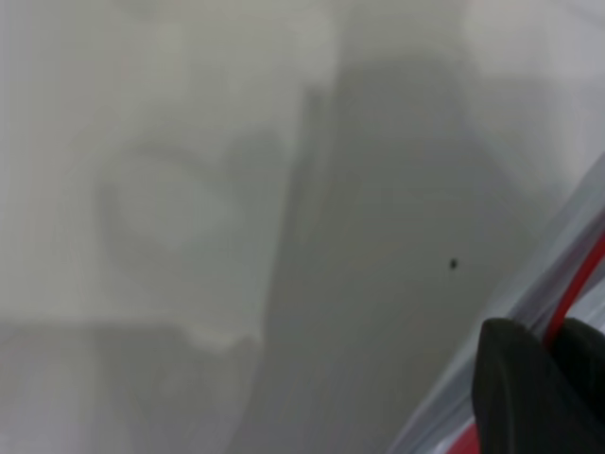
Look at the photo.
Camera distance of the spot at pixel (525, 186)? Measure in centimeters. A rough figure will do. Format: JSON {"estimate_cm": 32}
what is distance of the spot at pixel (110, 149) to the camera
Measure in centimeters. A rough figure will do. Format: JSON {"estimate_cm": 24}
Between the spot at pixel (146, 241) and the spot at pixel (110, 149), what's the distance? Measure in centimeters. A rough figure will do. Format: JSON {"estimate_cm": 4}
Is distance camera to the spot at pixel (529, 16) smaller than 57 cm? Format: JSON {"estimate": true}
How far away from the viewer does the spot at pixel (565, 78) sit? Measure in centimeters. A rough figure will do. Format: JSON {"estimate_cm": 35}
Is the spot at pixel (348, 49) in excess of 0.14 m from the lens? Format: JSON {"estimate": true}
